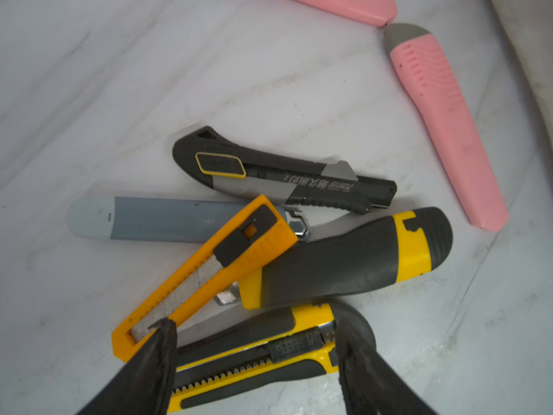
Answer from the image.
> Is 0.04 metres more than the distance from the fingertips to the yellow-black art knife at (251, 362)? Return a boolean.
false
